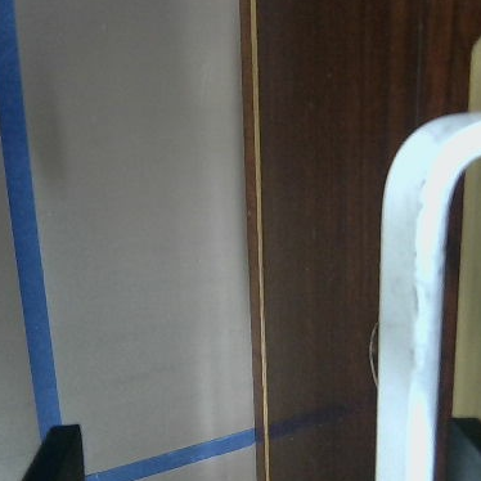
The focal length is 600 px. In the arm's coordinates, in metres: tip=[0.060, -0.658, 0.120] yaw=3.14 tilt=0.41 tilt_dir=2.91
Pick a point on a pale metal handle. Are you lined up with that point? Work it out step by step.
Pale metal handle: pixel (417, 335)
Spot straight below the gripper: (139, 299)
Gap right in the image: about 0.022 m
Gap up in the image: about 0.037 m (measured parallel to the ground, though from here the point appears below the landing spot)
Image right, in the arm's axes = (cos(yaw), sin(yaw)) = (cos(3.14), sin(3.14)) = (-1.000, 0.002)
Image up, in the arm's axes = (-sin(yaw), cos(yaw)) = (-0.002, -1.000)
Move = gap right * image right + gap up * image up = 0.022 * (-1.000, 0.002) + 0.037 * (-0.002, -1.000) = (-0.022, -0.037) m
New position = tip + move = (0.060, -0.658) + (-0.022, -0.037) = (0.038, -0.695) m
Distance to move = sqrt((-0.022)^2 + (-0.037)^2) = 0.043 m
Lined up (within 0.02 m)? 0.043 >= 0.02, so no
